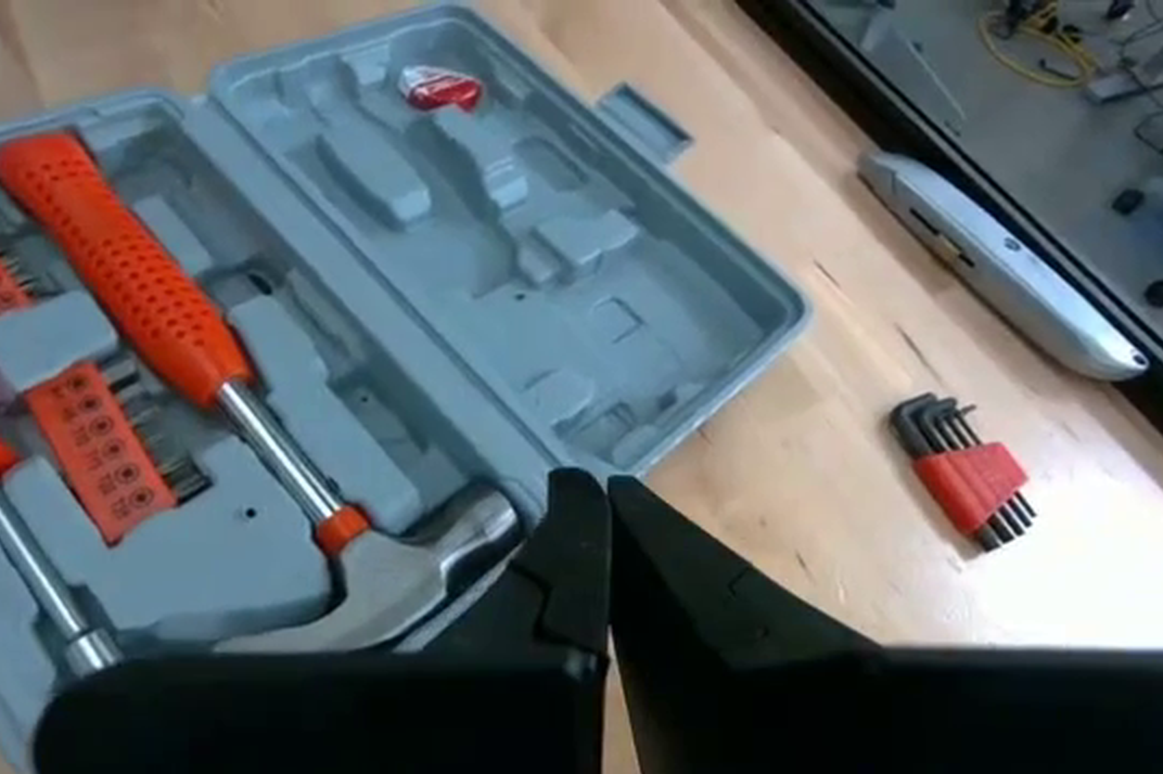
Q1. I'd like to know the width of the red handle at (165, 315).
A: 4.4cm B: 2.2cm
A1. B

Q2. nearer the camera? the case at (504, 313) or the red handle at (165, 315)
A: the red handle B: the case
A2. A

